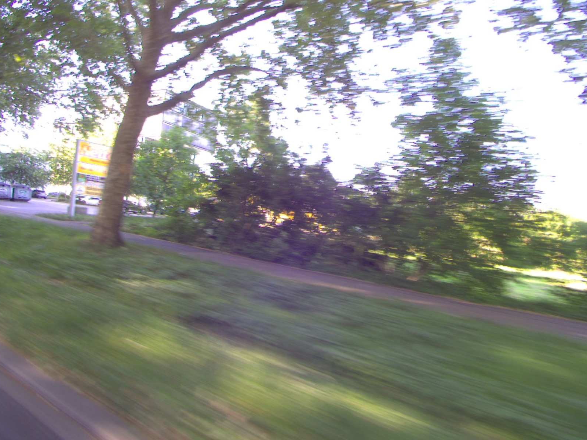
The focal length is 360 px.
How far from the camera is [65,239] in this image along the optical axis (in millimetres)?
10670

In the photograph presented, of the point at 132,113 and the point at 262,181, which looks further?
the point at 262,181

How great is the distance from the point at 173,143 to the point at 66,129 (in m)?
6.74

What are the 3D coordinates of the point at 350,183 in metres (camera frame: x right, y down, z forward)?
(2.37, -1.46, 14.91)

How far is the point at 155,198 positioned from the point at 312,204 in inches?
570

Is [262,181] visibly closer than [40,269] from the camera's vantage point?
No

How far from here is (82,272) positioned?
6.55 meters

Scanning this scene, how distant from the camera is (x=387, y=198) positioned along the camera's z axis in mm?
13439

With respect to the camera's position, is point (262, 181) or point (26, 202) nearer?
point (262, 181)

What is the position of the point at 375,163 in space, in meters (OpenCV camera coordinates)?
(3.20, -2.09, 13.91)

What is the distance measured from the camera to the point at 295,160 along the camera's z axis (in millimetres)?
16148

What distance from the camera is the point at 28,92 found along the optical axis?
2168cm

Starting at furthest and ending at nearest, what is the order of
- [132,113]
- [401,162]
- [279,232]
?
[279,232] > [401,162] > [132,113]

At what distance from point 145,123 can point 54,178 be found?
5455cm

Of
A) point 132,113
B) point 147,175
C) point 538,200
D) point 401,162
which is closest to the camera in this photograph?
point 538,200

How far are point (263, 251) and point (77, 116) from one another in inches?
793

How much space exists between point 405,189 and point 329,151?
3.38m

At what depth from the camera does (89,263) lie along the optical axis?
6.74 m

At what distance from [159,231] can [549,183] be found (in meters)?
16.5

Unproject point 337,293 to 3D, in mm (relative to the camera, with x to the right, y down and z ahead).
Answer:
(911, 1461, 7399)

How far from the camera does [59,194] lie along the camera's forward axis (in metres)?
72.2

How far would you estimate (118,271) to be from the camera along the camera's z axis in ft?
23.6

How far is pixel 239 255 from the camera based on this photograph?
14393 millimetres
